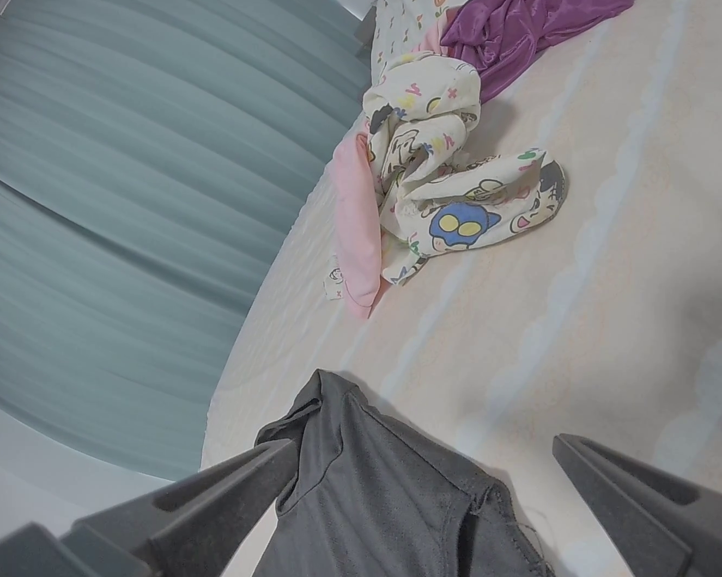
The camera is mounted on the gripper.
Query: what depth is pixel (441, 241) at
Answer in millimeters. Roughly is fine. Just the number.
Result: 183
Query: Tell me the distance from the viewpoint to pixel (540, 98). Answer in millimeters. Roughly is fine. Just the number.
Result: 181
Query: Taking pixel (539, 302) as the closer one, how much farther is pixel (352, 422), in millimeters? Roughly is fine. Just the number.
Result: 70
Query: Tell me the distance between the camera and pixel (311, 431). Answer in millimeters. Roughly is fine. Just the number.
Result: 254
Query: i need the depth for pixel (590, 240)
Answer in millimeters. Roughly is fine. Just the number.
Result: 108
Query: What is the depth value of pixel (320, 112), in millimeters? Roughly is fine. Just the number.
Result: 1300
